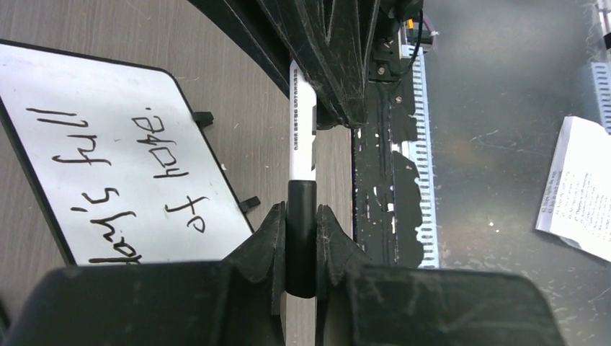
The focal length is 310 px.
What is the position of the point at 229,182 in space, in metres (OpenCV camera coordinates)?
(-0.104, 0.011, 0.427)

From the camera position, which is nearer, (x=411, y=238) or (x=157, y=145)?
(x=157, y=145)

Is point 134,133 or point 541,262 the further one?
point 541,262

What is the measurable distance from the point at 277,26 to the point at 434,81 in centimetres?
49.6

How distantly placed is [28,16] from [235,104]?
1.068 feet

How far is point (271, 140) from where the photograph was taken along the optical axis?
1.543 ft

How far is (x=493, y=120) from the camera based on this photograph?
20.90 inches

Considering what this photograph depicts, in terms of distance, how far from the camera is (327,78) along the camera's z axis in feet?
0.362

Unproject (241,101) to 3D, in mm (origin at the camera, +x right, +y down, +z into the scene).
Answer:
(-98, -111, 475)

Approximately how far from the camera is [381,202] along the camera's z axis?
1.561 feet

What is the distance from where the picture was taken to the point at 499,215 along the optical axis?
49.7 cm

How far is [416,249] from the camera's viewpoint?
465 millimetres

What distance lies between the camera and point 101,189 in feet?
0.931

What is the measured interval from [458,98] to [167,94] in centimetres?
46.2

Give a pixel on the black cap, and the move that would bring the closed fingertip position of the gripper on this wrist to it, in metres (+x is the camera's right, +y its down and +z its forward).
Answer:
[301,231], offset (0.001, 0.001, -0.042)

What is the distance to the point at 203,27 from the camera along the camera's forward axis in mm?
490

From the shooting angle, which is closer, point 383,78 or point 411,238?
point 411,238

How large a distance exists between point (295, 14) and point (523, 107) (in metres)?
0.598
